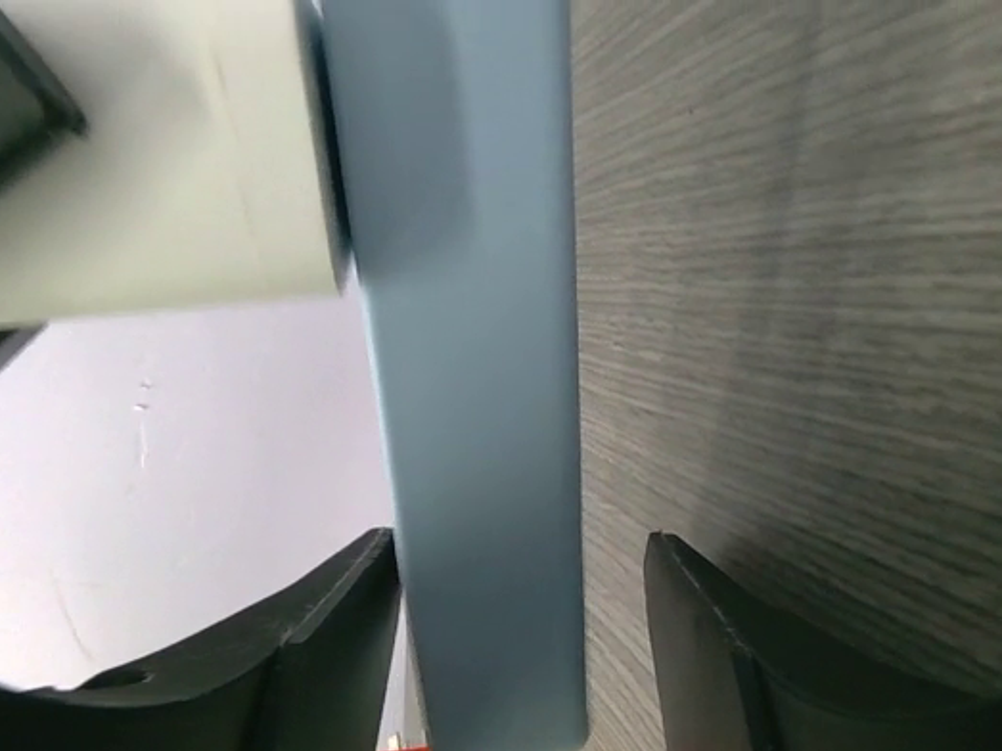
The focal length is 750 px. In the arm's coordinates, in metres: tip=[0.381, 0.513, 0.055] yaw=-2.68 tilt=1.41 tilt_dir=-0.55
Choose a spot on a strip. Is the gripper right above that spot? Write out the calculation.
Strip: pixel (476, 384)
Where the gripper would land: (679, 550)
Error right in the image ≈ 0.050 m, after correcting for the viewing angle (in raw pixels, the point is left of the landing spot)
Error up in the image ≈ 0.022 m
Image right, in the arm's axes = (cos(yaw), sin(yaw)) = (cos(-2.68), sin(-2.68)) = (-0.895, -0.445)
Image up, in the arm's axes = (-sin(yaw), cos(yaw)) = (0.445, -0.895)
Move = error right × image right + error up × image up = 0.050 × (-0.895, -0.445) + 0.022 × (0.445, -0.895) = (-0.035, -0.042) m
Goal = tip + move = (0.381, 0.513) + (-0.035, -0.042) = (0.346, 0.471) m
Distance to move = √((-0.035)² + (-0.042)²) = 0.055 m
Lined up (within 0.02 m)? 0.055 ≥ 0.02, so no
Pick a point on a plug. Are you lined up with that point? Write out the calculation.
Plug: pixel (131, 154)
Where the gripper would land: (679, 550)
Error right in the image ≈ 0.074 m, after correcting for the viewing angle (in raw pixels, the point is left of the landing spot)
Error up in the image ≈ 0.035 m
Image right, in the arm's axes = (cos(yaw), sin(yaw)) = (cos(-2.68), sin(-2.68)) = (-0.895, -0.445)
Image up, in the arm's axes = (-sin(yaw), cos(yaw)) = (0.445, -0.895)
Move = error right × image right + error up × image up = 0.074 × (-0.895, -0.445) + 0.035 × (0.445, -0.895) = (-0.051, -0.064) m
Goal = tip + move = (0.381, 0.513) + (-0.051, -0.064) = (0.330, 0.449) m
Distance to move = √((-0.051)² + (-0.064)²) = 0.082 m
Lined up (within 0.02 m)? 0.082 ≥ 0.02, so no
